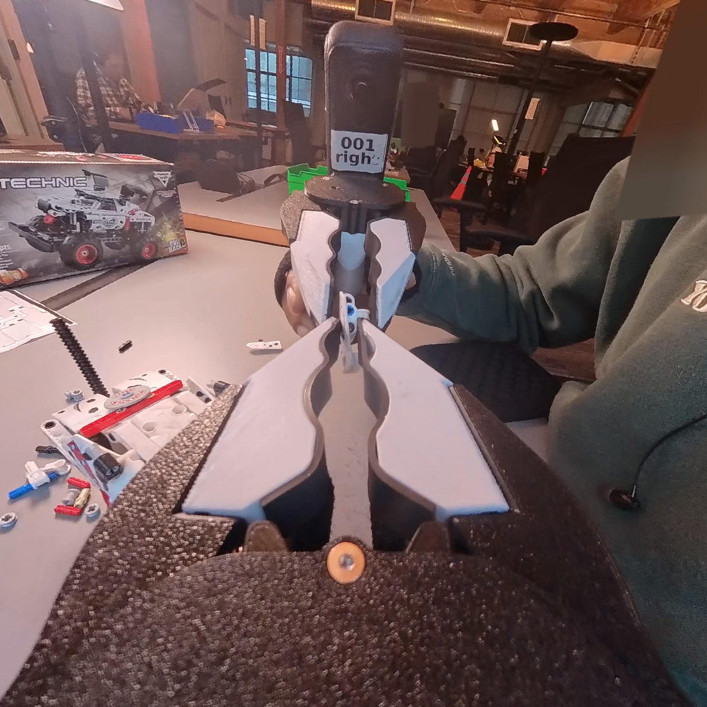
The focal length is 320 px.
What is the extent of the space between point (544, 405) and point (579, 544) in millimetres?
333

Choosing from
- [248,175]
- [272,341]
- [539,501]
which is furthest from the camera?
[248,175]

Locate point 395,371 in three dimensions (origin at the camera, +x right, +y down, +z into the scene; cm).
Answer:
(1.3, 0.6, 10.3)

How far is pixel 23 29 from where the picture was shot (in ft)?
1.62

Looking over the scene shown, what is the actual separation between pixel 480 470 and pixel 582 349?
49.4 centimetres

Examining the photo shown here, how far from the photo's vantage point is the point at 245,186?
101.6 centimetres

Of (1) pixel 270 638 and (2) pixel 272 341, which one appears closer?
(1) pixel 270 638

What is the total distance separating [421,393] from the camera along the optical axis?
0.09m

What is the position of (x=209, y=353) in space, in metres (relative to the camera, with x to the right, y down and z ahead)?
(-0.161, 0.001, 0.365)

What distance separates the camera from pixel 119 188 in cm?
47.1

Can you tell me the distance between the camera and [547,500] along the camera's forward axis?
0.214 feet

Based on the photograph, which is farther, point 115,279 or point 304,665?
point 115,279

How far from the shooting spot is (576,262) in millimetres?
337

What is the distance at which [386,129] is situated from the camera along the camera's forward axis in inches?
8.63

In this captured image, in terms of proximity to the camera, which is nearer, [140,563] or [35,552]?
[140,563]

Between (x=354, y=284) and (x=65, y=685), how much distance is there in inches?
8.94

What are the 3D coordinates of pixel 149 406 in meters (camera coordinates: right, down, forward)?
(-0.118, 0.031, 0.190)

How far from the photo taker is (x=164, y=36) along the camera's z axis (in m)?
3.40

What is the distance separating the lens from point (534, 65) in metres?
4.94

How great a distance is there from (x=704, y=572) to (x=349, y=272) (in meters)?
0.26

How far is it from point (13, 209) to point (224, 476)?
1.751ft

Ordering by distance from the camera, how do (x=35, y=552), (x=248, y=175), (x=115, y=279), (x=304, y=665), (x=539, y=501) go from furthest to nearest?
(x=248, y=175)
(x=115, y=279)
(x=35, y=552)
(x=539, y=501)
(x=304, y=665)

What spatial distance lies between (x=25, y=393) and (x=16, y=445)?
6.3cm
